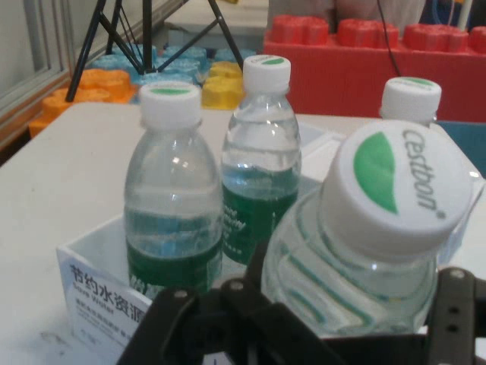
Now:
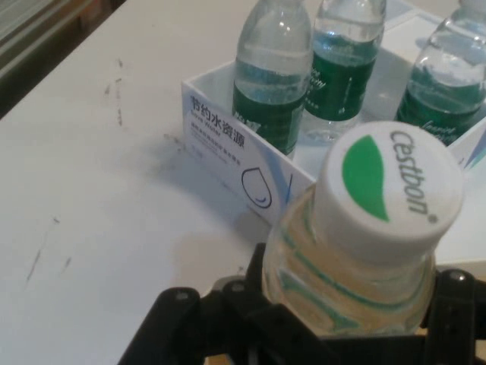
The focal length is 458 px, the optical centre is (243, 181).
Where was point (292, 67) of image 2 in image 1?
[199, 209]
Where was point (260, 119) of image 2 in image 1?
[165, 281]
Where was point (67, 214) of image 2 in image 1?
out of view
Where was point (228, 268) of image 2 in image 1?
out of view
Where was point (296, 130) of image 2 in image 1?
hidden
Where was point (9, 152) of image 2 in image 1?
out of view
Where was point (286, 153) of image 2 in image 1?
hidden
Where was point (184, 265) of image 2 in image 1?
out of view
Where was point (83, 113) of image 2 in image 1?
out of view
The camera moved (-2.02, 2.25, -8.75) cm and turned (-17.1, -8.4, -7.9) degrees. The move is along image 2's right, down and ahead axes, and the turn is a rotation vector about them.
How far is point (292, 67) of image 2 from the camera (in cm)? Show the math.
In image 1: (199, 209)
Lens distortion: small
Without the rotation = (199, 209) rotated by (17.1, 8.4, 7.9) degrees = (272, 69)
Disparity in x = 272 − 292 = -20 px
Pixels from centre = 272 − 243 = 29 px
Depth = (focal length × move right − pixels from centre × move ahead) / disparity = (458 × (-2.02) − 29 × (-8.75)) / (-20) = (-925.16 − (-253.75)) / (-20) = -671.41 / (-20) = 33.6 cm
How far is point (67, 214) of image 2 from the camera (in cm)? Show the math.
In image 1: out of view, so can't triangulate
Depth ≈ 38.4 cm
